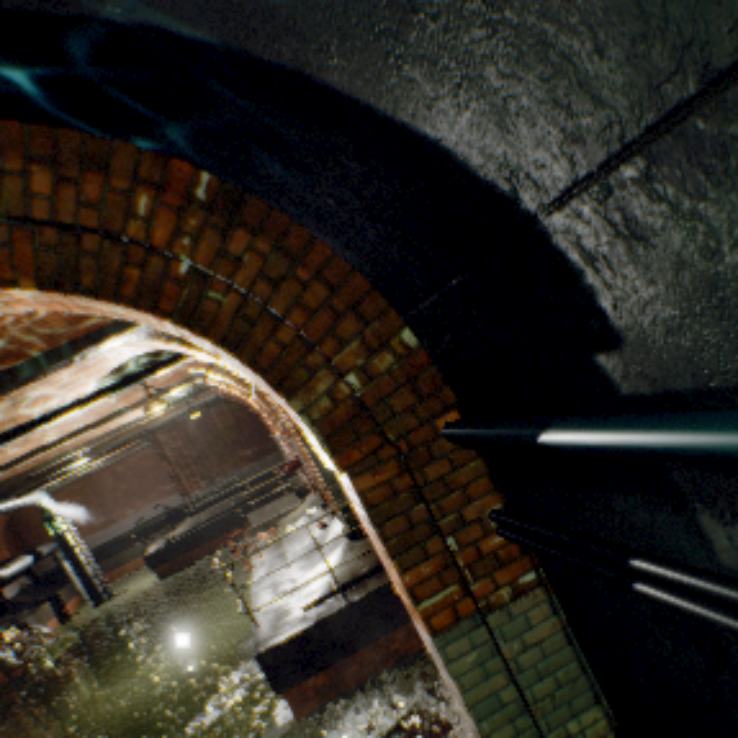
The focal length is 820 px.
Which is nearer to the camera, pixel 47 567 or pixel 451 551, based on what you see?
pixel 451 551

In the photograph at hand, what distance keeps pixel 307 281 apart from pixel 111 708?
1340 inches

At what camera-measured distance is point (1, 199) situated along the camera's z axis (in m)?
3.91

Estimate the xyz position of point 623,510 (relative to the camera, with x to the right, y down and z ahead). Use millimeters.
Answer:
(882, 494, 2719)

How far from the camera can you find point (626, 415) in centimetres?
209

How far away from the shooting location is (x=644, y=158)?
1591 millimetres

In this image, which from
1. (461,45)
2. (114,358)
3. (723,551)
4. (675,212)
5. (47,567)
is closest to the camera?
(675,212)

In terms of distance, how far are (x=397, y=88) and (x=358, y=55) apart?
0.12 meters

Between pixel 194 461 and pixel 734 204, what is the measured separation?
38041mm

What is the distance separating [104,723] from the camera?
31440 mm

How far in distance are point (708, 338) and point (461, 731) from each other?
525 cm

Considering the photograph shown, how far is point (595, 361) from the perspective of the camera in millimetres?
2336

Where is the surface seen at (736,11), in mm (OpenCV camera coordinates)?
(522, -492, 1196)

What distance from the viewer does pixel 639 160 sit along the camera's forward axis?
5.28 ft

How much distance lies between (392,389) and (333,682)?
882 centimetres

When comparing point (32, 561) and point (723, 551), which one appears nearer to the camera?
point (723, 551)

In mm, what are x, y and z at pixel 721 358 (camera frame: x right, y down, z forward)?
(765, -18, 1728)

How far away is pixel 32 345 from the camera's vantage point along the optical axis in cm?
866

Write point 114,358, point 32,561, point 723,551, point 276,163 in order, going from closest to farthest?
point 723,551, point 276,163, point 114,358, point 32,561

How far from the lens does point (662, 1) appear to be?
1300 mm

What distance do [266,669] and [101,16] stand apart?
10219mm

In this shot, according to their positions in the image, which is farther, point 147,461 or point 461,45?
point 147,461

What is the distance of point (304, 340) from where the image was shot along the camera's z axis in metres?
4.16
